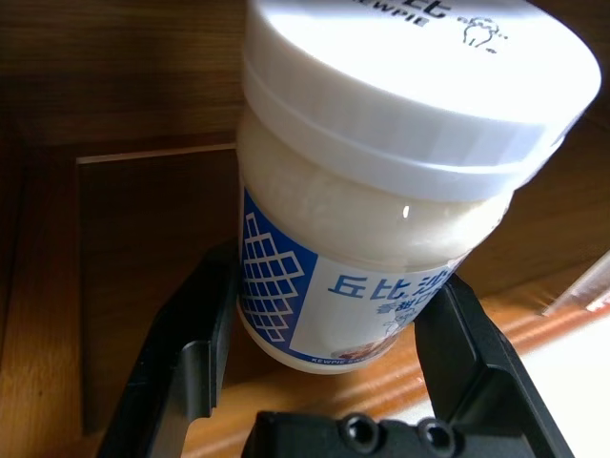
How far away does the jar seen at 400,181 sit from the point where this was shot? Use centimetres. Digits only.
Answer: 5.3
I want to know how far the surface at 53,412 is from the camera. Use centimetres. Digits only.
Answer: 10.1
What's the front-to-back distance from the surface at 262,239 to the surface at 62,269, relative to the camera? Use centimetres. Digits only.
Answer: 6.4
Depth of the surface at 366,410 from the viewer? Use centimetres. Digits only.
Answer: 10.9
